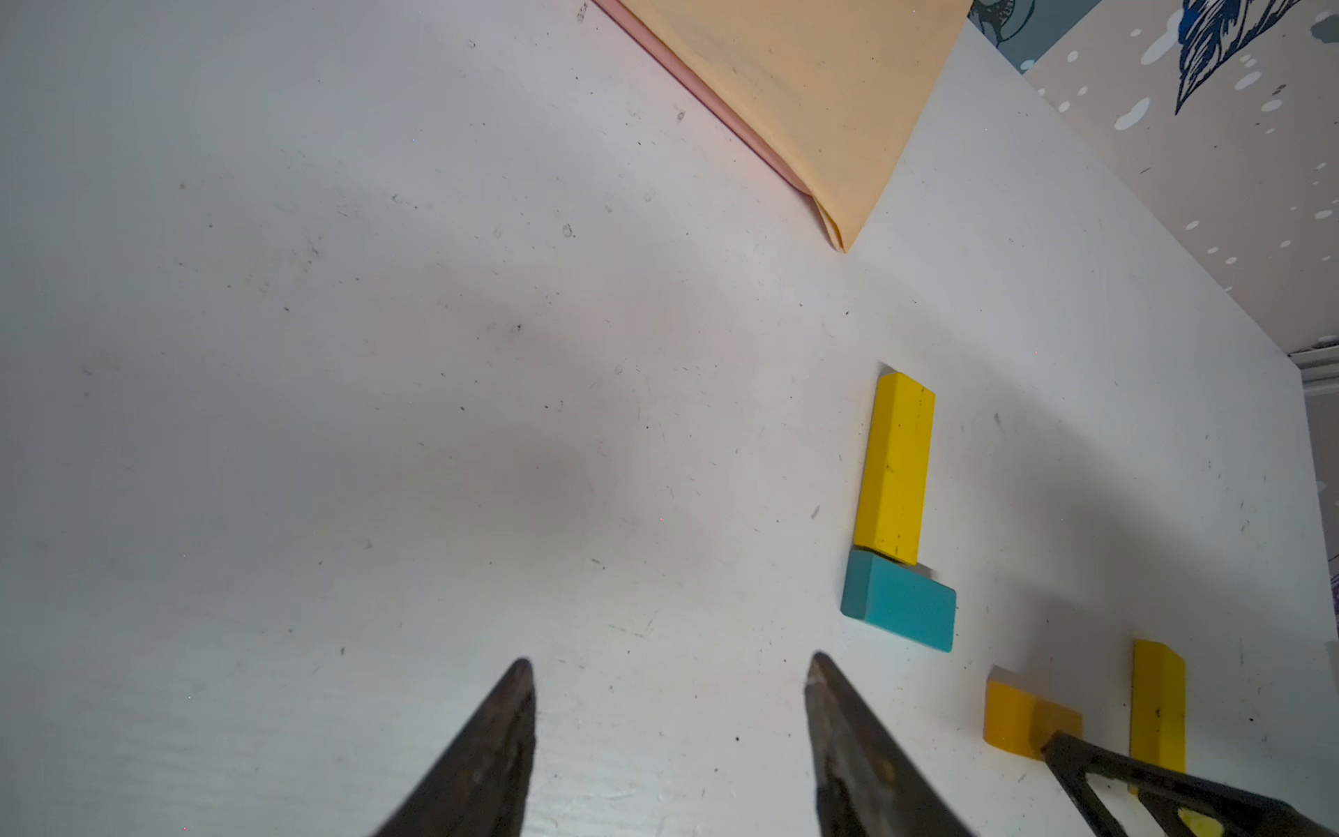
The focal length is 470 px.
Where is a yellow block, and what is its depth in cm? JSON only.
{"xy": [890, 510], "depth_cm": 23.3}
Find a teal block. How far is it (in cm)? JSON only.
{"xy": [890, 597], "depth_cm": 22.1}
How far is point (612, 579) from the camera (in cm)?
18.4
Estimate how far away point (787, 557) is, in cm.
21.9
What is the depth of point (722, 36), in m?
0.254
